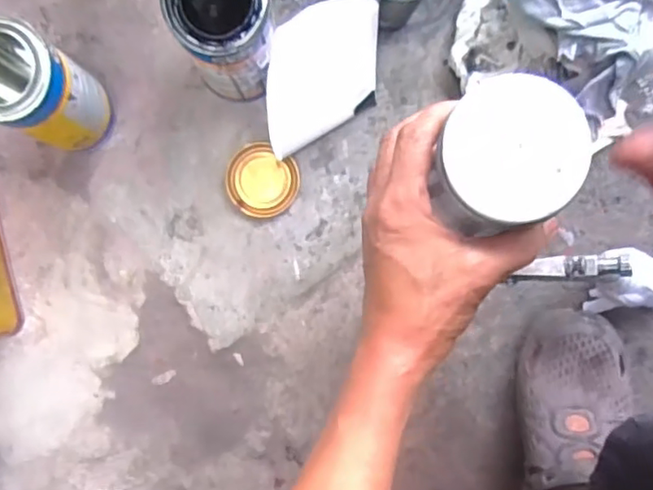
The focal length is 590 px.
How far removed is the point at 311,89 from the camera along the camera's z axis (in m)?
0.512

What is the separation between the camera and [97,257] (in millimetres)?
551

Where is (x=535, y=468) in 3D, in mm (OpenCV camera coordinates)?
(189, 203, 511)

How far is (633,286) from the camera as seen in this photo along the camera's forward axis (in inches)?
19.82

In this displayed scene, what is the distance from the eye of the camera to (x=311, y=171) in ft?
1.783

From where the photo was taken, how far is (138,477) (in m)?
0.550

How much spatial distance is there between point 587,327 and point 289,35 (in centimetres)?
35.5

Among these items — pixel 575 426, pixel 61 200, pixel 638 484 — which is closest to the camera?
pixel 638 484

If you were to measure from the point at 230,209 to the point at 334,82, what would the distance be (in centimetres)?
14.4

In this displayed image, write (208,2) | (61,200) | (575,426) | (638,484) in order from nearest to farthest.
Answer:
(638,484)
(208,2)
(575,426)
(61,200)

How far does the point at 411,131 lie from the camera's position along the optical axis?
1.110 ft

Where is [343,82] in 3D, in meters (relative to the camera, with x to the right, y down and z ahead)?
(0.014, -0.133, 0.513)

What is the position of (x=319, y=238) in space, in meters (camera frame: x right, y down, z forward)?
(-0.006, -0.004, 0.547)

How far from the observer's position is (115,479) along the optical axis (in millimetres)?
549

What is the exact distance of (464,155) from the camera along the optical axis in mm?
325

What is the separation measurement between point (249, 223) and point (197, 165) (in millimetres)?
71

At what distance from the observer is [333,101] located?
52.0cm

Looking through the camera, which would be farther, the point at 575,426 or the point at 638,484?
the point at 575,426

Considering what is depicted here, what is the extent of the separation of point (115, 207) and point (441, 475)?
0.400 metres

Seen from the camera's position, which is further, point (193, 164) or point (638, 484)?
point (193, 164)

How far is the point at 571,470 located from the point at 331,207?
313 millimetres

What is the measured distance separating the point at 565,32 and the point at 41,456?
595 millimetres

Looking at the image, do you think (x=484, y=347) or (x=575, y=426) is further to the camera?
(x=484, y=347)
